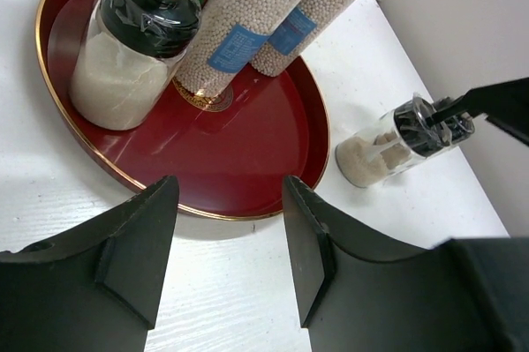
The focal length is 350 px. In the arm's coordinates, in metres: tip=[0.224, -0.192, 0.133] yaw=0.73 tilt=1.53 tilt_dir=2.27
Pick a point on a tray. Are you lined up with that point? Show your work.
Tray: at (231, 145)
Going straight down, the gripper lands at: (132, 259)
Error right in the image ≈ 0.071 m
Error up in the image ≈ 0.120 m
Image right, in the arm's axes = (cos(yaw), sin(yaw)) = (cos(0.73), sin(0.73)) = (0.745, 0.667)
Image up, in the arm's axes = (-sin(yaw), cos(yaw)) = (-0.667, 0.745)
Move = error right * image right + error up * image up = 0.071 * (0.745, 0.667) + 0.120 * (-0.667, 0.745) = (-0.027, 0.137) m
New position = tip + move = (0.224, -0.192) + (-0.027, 0.137) = (0.197, -0.055) m
Length of the move = sqrt((-0.027)^2 + 0.137^2) = 0.140 m
Lined up (within 0.02 m)? 0.140 >= 0.02, so no
